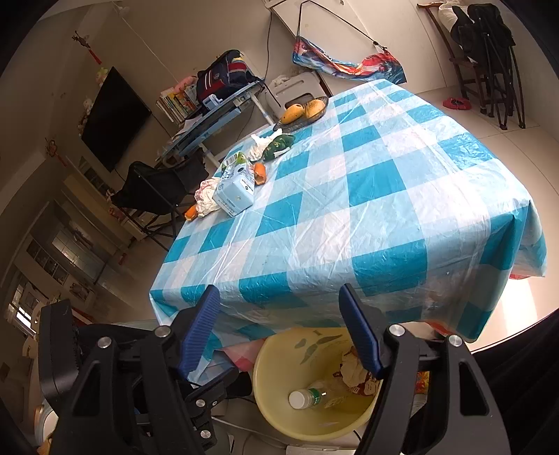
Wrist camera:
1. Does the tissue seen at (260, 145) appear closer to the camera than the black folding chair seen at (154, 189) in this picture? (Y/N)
Y.
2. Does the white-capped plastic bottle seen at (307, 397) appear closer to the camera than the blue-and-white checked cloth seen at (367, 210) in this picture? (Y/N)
N.
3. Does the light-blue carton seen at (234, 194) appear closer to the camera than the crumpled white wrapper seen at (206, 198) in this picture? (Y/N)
Y.
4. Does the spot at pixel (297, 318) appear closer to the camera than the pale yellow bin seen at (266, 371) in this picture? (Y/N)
Y.
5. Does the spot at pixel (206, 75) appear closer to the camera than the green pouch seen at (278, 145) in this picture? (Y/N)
N.
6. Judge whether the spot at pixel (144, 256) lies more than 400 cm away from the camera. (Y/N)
N.
